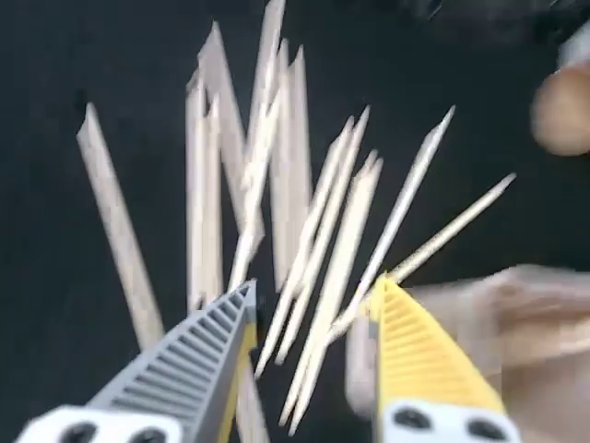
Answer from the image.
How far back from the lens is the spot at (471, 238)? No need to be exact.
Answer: around 12 in
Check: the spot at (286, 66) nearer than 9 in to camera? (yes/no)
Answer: no
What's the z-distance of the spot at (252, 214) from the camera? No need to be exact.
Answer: around 12 in
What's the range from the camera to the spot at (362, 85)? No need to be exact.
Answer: around 13 in
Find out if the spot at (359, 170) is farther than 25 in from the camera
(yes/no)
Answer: no
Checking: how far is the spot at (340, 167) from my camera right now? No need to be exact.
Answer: around 12 in
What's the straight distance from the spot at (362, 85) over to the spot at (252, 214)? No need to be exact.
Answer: around 5 in
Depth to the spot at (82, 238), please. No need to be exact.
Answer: around 11 in
